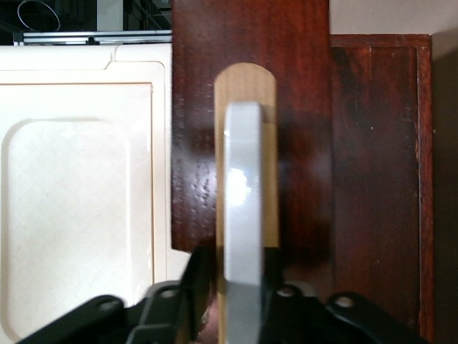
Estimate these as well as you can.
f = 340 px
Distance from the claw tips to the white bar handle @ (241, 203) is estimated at 4.6 centimeters.
